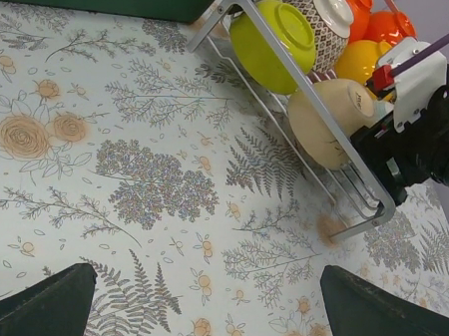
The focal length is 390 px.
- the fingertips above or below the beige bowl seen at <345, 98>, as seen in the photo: below
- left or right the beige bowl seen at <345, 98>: right
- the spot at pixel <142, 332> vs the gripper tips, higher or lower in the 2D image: lower
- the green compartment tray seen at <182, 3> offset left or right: left: 33 mm
